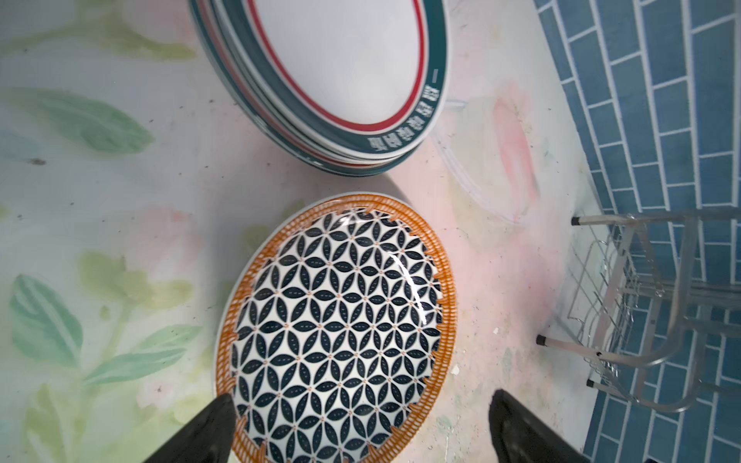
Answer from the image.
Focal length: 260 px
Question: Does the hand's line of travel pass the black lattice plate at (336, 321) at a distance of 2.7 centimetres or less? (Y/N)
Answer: N

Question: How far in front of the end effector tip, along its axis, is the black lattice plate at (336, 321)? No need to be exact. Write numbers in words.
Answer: ten centimetres

